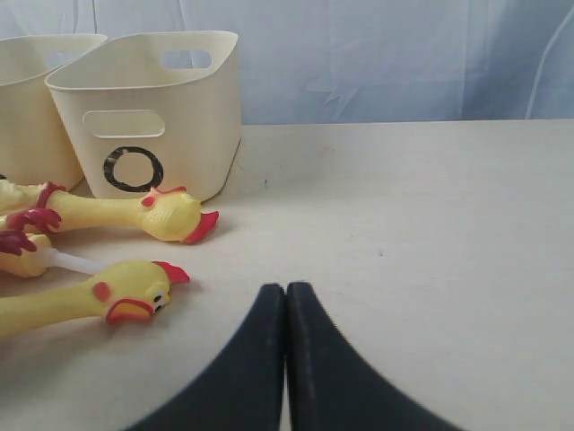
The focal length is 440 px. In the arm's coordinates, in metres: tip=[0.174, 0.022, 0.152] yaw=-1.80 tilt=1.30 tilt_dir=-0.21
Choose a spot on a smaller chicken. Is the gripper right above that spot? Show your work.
Smaller chicken: pixel (130, 291)
Spot straight below the gripper: below the image
Gap right in the image ~ -0.123 m
Gap up in the image ~ 0.155 m
Image right, in the arm's axes = (cos(yaw), sin(yaw)) = (cos(-1.80), sin(-1.80)) = (-0.227, -0.974)
Image up, in the arm's axes = (-sin(yaw), cos(yaw)) = (0.974, -0.227)
Move = gap right * image right + gap up * image up = -0.123 * (-0.227, -0.974) + 0.155 * (0.974, -0.227) = (0.179, 0.085) m
Goal = tip + move = (0.174, 0.022) + (0.179, 0.085) = (0.353, 0.107) m
Distance to move = sqrt(0.179**2 + 0.085**2) = 0.198 m
Lined up (within 0.02 m)? 0.198 >= 0.02, so no
